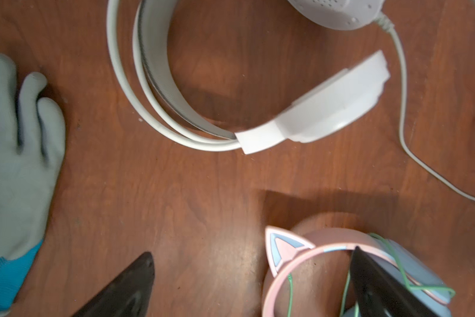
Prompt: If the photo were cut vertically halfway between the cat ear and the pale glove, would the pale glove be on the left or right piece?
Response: left

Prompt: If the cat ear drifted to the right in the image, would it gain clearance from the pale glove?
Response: yes

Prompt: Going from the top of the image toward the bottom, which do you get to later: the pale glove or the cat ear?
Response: the cat ear

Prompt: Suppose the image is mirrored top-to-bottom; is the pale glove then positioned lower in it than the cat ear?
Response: yes

